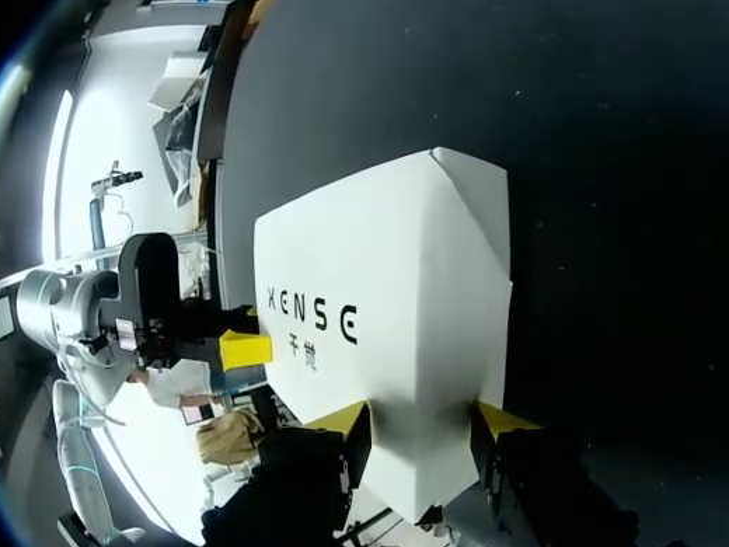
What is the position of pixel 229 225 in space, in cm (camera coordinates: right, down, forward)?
(-29.8, -10.6, 59.2)

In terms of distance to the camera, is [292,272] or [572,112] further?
[292,272]

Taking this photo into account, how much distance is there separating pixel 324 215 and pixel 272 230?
0.09 meters

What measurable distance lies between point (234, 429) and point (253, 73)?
8.637ft

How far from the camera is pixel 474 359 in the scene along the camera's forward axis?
0.328 ft

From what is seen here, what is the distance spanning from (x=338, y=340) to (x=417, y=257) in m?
0.06

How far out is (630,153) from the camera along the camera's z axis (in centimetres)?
6.1

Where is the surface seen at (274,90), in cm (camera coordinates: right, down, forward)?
(-13.2, -24.5, 33.1)

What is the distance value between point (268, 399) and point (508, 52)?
2779mm

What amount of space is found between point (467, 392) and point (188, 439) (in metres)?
3.49

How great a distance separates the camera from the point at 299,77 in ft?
0.86

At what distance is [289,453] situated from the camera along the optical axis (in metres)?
0.07

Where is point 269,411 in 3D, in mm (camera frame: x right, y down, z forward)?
(-892, 1204, 2351)

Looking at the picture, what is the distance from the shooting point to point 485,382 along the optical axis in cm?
10.4

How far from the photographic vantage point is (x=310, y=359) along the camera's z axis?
0.16 metres

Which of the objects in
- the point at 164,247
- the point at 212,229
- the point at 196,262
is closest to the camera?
the point at 164,247

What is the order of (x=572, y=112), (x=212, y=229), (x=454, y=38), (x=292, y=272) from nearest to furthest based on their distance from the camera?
(x=572, y=112)
(x=454, y=38)
(x=292, y=272)
(x=212, y=229)

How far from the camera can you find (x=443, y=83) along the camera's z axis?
122mm

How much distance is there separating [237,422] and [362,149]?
9.075 ft

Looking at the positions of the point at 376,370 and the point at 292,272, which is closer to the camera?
the point at 376,370

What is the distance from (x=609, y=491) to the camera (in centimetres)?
6.4

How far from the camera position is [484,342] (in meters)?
0.10
